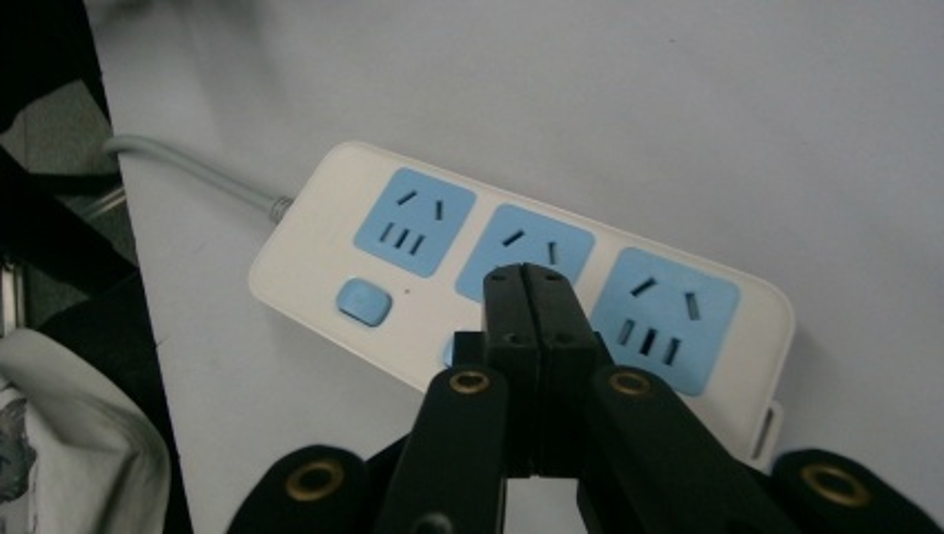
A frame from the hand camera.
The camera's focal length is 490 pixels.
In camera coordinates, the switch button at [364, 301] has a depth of 157 mm.
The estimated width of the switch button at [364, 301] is 12 mm.
